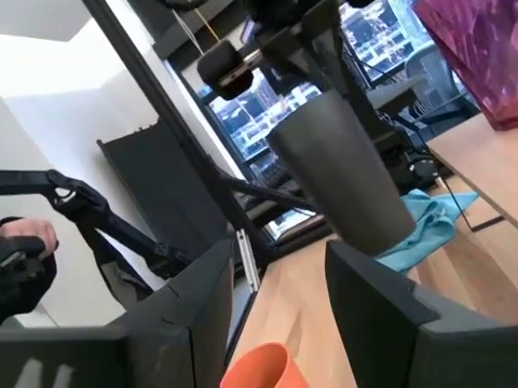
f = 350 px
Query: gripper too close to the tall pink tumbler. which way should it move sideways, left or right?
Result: Left.
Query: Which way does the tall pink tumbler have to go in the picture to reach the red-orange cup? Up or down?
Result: Down.
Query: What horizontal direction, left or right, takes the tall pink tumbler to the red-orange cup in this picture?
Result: Left.
